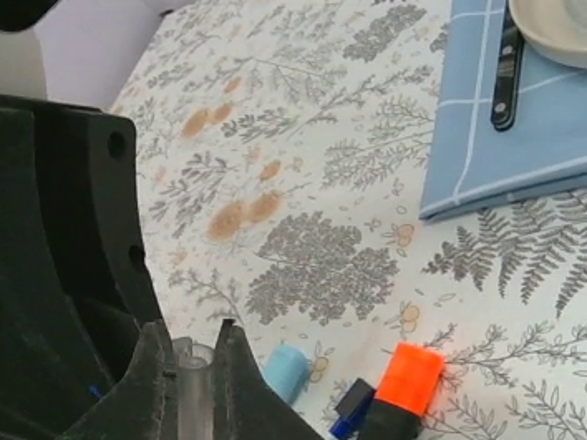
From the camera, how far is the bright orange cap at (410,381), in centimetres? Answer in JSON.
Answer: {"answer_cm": 32.0}
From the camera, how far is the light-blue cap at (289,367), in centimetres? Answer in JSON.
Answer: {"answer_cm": 37.9}
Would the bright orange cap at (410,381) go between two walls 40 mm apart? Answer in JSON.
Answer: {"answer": true}
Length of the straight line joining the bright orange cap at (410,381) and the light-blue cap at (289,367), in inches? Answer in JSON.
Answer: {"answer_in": 3.1}
